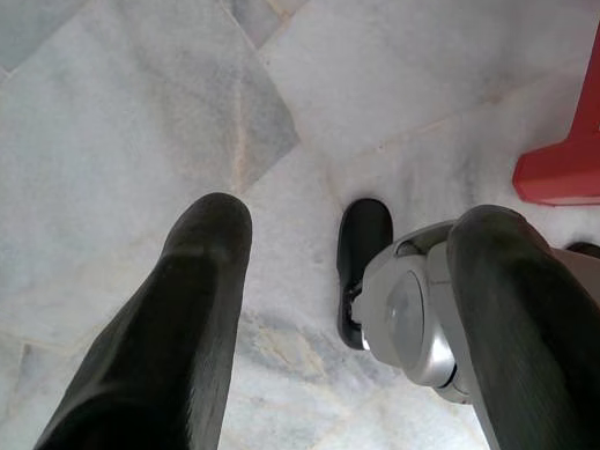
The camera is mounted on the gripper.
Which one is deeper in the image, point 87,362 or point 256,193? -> point 256,193
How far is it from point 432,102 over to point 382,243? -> roughly 7.8 in
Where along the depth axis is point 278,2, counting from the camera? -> roughly 24.0 in
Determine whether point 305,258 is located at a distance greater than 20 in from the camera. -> yes
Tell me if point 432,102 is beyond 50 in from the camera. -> no
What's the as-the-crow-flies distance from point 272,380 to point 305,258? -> roughly 6.9 in
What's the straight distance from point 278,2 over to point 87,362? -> roughly 24.7 in
